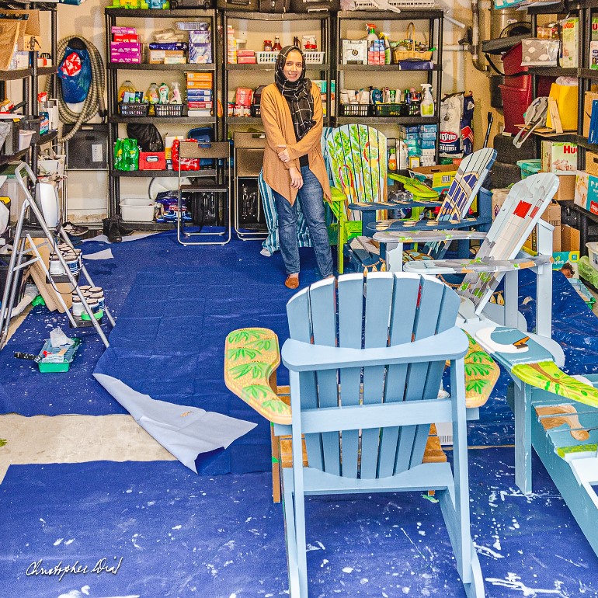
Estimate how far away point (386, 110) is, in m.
7.793
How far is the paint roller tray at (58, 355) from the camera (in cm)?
436.7
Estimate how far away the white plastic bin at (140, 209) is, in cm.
775.8
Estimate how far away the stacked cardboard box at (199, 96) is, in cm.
762.1
